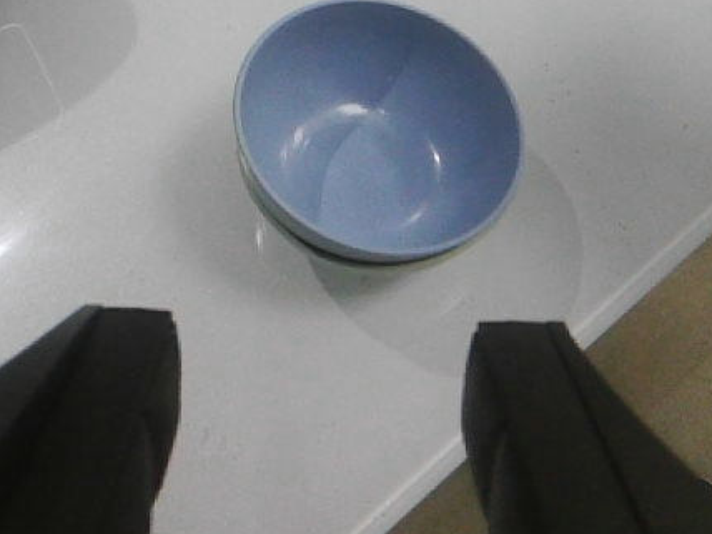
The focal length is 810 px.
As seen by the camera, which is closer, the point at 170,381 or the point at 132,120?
the point at 170,381

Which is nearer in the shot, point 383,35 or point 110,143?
point 383,35

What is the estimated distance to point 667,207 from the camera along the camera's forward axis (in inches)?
16.93

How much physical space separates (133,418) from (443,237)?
0.296 m

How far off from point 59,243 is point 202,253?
0.073 meters

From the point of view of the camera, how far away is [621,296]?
0.413 meters

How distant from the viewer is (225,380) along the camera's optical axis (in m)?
0.393

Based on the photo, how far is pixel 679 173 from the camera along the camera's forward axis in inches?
17.19

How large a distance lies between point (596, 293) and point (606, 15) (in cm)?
17.1

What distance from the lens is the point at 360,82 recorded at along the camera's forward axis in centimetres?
41.3

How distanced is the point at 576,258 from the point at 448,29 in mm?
133

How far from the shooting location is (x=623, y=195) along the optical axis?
1.416ft

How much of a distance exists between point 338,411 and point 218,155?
15.0cm

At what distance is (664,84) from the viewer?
45.5 centimetres

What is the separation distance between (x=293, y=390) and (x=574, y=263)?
0.154 meters

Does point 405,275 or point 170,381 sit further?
point 405,275

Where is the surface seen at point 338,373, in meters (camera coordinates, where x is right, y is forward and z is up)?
(-0.008, 0.395, -0.050)

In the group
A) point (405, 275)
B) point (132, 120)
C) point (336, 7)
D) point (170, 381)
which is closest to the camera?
point (170, 381)

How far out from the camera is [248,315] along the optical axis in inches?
15.90

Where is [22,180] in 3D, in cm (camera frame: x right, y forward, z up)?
(-17.6, 42.6, 4.6)

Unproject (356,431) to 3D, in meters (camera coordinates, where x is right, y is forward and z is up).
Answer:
(0.000, 0.386, -0.075)

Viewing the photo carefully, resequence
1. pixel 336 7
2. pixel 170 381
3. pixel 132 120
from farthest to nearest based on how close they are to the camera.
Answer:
pixel 132 120, pixel 336 7, pixel 170 381

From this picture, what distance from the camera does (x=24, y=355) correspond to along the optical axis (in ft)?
0.318
